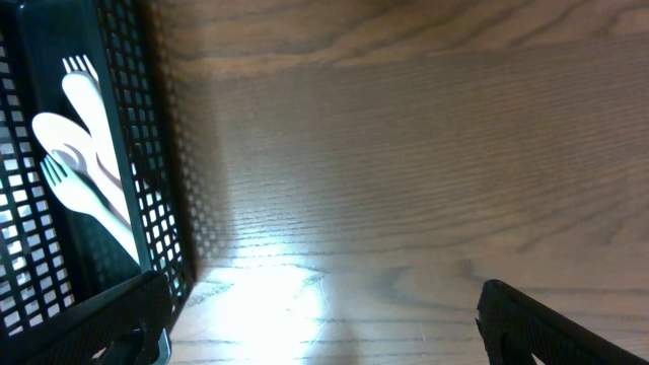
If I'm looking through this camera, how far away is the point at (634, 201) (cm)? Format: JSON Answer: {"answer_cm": 28.5}
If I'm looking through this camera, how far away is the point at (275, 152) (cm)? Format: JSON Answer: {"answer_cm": 28.4}
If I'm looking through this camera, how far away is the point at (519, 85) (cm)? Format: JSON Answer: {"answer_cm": 27.1}
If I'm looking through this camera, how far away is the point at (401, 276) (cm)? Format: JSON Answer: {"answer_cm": 30.1}
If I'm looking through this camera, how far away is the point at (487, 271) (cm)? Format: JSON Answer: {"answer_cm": 29.9}
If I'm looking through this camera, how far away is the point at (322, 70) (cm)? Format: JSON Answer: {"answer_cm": 27.2}
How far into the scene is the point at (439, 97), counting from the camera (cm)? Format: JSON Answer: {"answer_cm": 27.4}
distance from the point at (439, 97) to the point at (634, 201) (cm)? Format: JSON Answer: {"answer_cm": 19.6}
